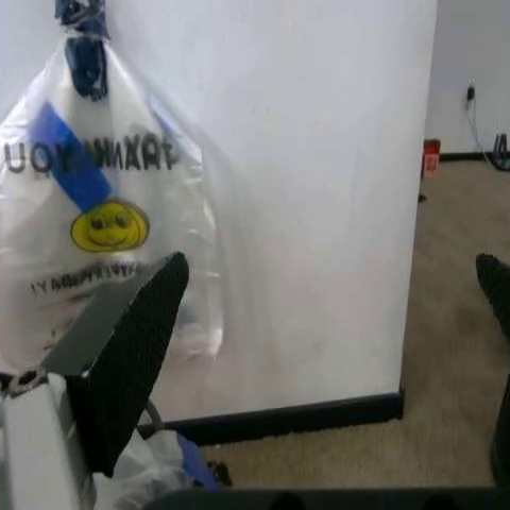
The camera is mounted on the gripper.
Measure longest side of the yellow smiley. In centimetres, please. Around 10.5 cm, longest side.
Depth of the bag at 92,186 from the viewer? In centimetres, please. That's 50.3 cm.
